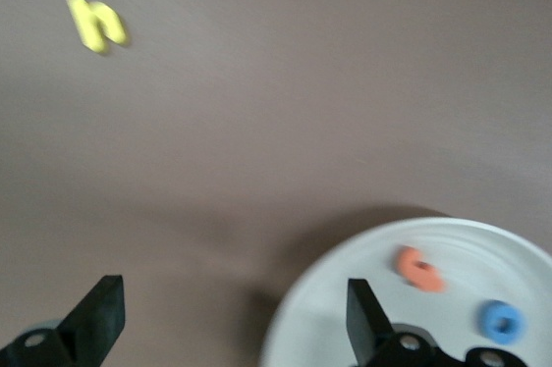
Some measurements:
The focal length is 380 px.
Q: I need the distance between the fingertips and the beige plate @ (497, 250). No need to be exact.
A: about 16 centimeters
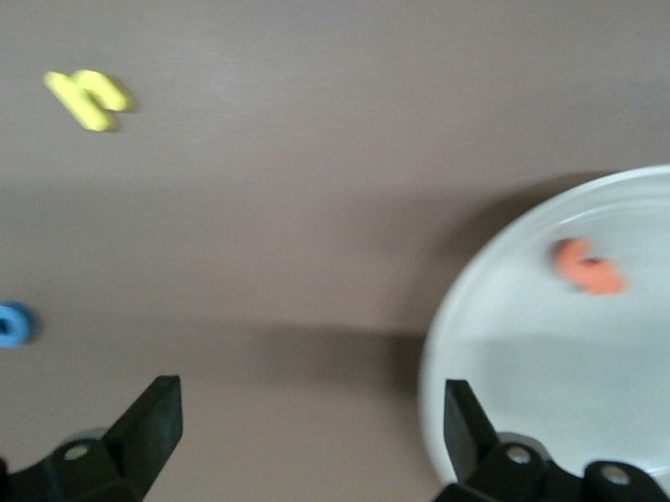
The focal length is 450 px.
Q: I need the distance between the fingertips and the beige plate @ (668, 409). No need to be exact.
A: about 18 centimeters
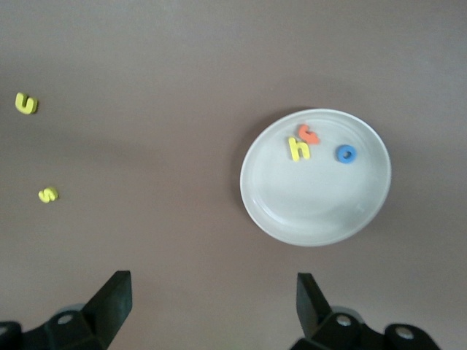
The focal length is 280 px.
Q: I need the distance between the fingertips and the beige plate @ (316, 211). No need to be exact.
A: about 28 centimeters
